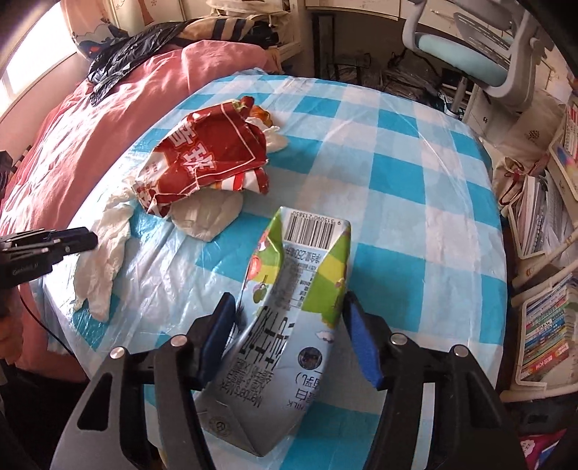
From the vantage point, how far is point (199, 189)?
155mm

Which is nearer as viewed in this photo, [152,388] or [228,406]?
[228,406]

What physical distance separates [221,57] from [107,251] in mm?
516

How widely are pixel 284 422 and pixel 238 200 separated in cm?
15.6

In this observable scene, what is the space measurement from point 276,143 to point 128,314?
0.20 metres

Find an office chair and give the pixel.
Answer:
(480, 47)

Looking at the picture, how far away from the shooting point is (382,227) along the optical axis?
0.16m

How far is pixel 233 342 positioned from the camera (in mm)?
91

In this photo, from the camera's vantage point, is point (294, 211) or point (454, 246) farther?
point (454, 246)

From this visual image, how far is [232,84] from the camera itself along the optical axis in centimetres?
32.9

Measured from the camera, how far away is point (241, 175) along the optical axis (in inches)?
6.25

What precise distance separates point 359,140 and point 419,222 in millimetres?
116

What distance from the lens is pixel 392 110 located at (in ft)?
0.82

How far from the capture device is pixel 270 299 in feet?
0.33

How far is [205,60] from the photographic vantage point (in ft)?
1.22

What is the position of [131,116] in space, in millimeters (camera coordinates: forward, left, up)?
(275, 282, 227)

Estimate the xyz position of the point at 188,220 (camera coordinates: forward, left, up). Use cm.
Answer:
(16.7, 8.1, 1.8)

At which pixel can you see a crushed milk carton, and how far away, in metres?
[289, 318], 0.094 metres

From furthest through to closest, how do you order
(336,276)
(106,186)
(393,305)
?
(106,186) → (393,305) → (336,276)
